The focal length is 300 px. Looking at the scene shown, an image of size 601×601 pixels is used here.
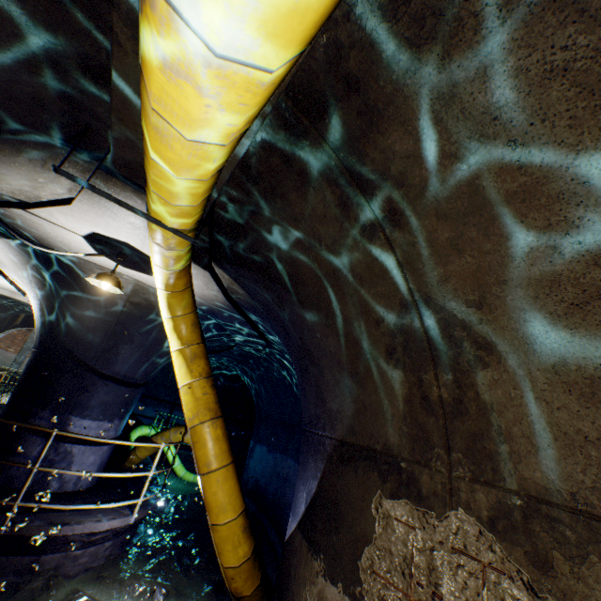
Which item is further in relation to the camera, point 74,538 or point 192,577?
point 192,577

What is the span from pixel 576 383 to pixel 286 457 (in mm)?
8902

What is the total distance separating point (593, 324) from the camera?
126 cm

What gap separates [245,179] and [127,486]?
25.2ft

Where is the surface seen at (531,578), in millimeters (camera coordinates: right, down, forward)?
(1053, 1272, 1373)

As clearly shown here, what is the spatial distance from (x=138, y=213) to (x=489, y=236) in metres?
2.36

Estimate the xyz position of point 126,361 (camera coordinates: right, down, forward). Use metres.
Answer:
(-3.66, 1.27, 6.32)

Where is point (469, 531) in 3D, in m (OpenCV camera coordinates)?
(0.92, 1.25, 1.63)

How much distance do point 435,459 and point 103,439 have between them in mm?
5196

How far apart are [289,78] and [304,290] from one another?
65.2 inches

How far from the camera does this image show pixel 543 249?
133 centimetres

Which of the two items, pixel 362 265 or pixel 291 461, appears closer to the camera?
pixel 362 265

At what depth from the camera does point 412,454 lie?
2018mm

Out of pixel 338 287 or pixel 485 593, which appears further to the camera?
pixel 338 287

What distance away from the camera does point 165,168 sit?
60.8 inches

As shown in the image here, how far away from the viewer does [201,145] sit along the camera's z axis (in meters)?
1.20

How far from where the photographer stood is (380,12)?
3.99 ft

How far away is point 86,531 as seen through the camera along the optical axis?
186 inches

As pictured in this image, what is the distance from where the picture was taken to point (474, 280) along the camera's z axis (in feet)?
5.24

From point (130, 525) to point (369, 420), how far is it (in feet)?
19.1

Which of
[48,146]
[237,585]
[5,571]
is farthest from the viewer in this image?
[5,571]

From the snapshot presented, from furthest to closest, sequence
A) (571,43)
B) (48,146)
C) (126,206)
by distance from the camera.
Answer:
(48,146)
(126,206)
(571,43)

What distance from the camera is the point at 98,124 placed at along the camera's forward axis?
220 centimetres
